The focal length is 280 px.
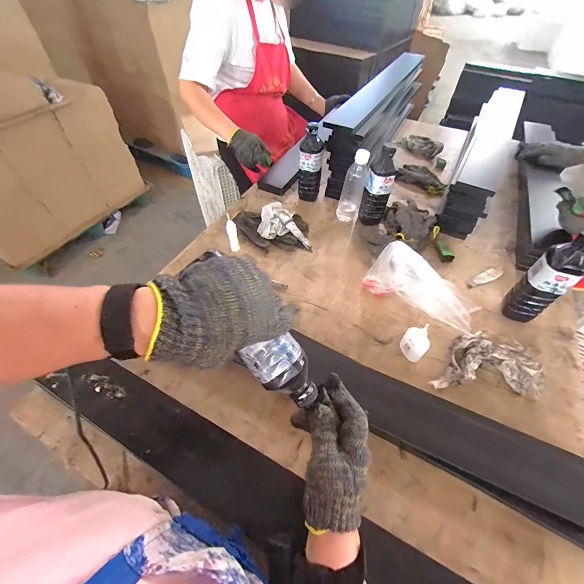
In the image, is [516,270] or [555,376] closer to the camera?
[555,376]

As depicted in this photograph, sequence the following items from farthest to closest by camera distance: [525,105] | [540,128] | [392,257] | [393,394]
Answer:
1. [525,105]
2. [540,128]
3. [392,257]
4. [393,394]

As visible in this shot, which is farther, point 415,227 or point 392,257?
point 415,227

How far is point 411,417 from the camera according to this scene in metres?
0.48

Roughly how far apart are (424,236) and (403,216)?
0.249ft

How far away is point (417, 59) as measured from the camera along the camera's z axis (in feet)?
3.41

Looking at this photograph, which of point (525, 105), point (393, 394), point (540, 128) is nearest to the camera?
point (393, 394)

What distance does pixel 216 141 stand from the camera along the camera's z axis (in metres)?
1.13

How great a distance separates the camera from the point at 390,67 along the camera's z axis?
0.93 metres

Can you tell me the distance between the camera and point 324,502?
0.927 ft

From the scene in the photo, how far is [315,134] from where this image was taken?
717 millimetres

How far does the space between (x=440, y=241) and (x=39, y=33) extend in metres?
1.59

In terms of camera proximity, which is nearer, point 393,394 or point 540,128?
point 393,394

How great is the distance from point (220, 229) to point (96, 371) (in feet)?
1.39

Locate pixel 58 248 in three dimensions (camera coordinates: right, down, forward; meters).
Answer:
(-1.147, -0.214, 1.384)

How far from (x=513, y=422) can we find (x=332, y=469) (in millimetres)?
370

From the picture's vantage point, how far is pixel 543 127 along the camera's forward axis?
101.8 centimetres

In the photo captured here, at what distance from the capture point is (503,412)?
473 millimetres

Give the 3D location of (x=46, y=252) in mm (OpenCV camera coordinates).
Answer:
(-1207, -196, 1382)

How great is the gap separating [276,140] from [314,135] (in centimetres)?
41.8

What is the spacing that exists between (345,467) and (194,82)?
966mm

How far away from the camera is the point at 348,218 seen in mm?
788

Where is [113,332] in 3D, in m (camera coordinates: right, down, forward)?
(-0.139, 0.032, 0.220)
